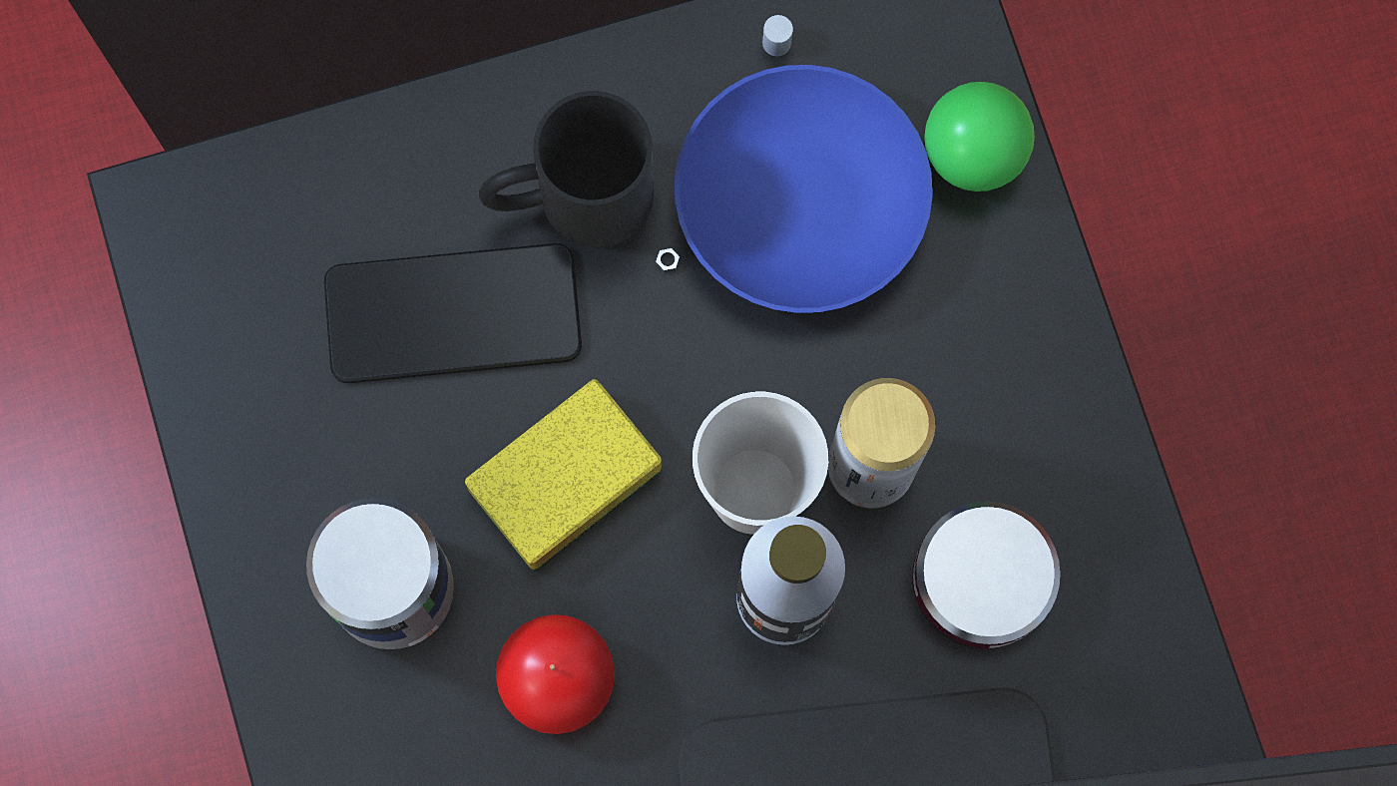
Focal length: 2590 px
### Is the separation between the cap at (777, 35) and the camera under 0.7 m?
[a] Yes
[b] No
[b] No

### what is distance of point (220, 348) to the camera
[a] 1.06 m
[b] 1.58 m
[b] 1.58 m

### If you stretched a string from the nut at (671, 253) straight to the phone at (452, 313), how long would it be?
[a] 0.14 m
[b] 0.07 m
[a] 0.14 m

